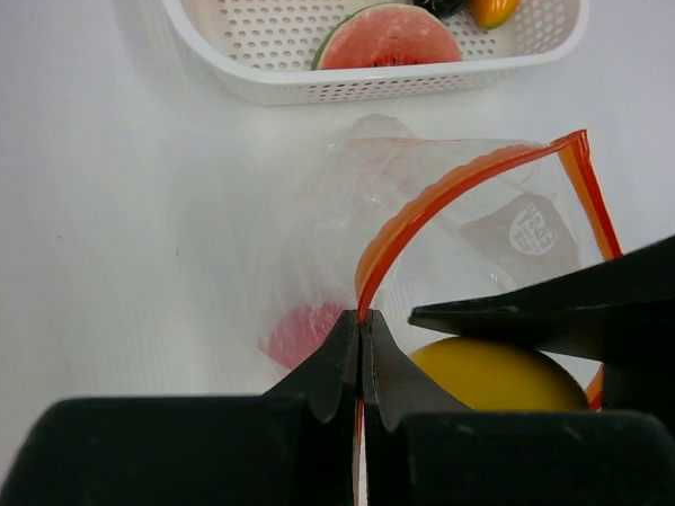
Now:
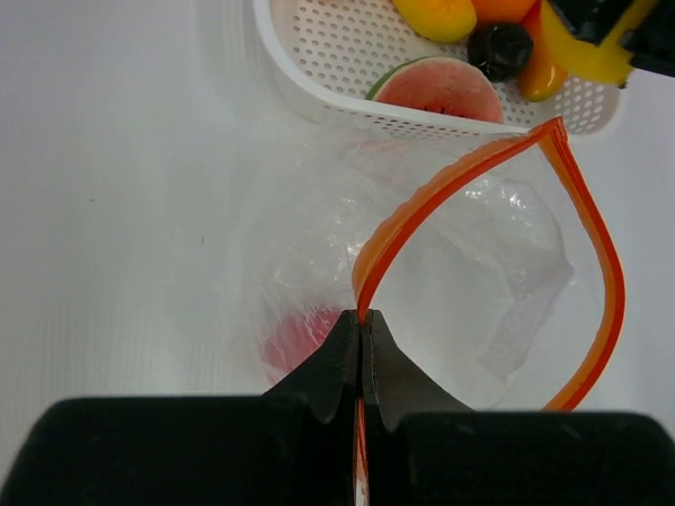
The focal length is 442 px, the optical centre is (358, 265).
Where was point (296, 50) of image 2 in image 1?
[228, 34]
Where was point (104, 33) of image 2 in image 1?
[27, 65]
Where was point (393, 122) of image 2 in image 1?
[342, 86]
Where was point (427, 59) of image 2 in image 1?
[367, 9]
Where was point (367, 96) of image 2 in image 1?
[312, 65]
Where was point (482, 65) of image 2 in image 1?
[427, 3]
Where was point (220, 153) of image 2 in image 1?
[175, 161]
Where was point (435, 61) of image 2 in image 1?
[375, 10]
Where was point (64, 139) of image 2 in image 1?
[17, 183]
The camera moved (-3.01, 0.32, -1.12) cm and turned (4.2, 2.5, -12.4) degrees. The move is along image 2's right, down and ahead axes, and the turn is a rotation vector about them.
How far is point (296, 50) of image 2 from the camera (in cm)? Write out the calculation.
In image 1: (228, 34)
Lens distortion: small
With the camera's turn undone = (228, 34) rotated by (-4.2, -2.5, 12.4) degrees = (260, 48)
Disparity in x = 260 - 296 = -36 px
Pixels from centre = 260 - 358 = -98 px
Depth = (focal length × move right - pixels from centre × move ahead) / disparity = (442 × (-3.01) - (-98) × (-1.12)) / (-36) = (-1330.42 - 109.76) / (-36) = -1440.18 / (-36) = 40.0 cm
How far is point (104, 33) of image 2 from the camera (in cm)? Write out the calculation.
In image 1: (27, 65)
Lens distortion: small
With the camera's turn undone = (27, 65) rotated by (-4.2, -2.5, 12.4) degrees = (56, 30)
Disparity in x = 56 - 104 = -48 px
Pixels from centre = 56 - 358 = -302 px
Depth = (focal length × move right - pixels from centre × move ahead) / disparity = (442 × (-3.01) - (-302) × (-1.12)) / (-48) = (-1330.42 - 338.24) / (-48) = -1668.66 / (-48) = 34.8 cm
